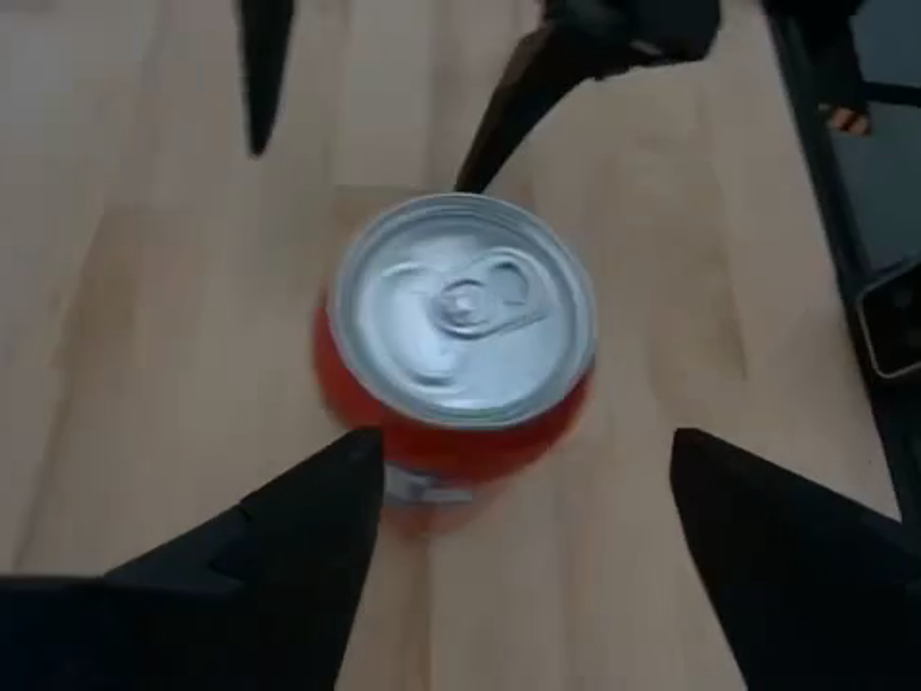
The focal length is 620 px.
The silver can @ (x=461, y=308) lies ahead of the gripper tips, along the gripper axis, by 3.3 cm.
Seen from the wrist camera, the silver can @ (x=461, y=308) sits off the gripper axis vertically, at 1.8 cm up.
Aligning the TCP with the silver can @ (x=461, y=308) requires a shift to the left.
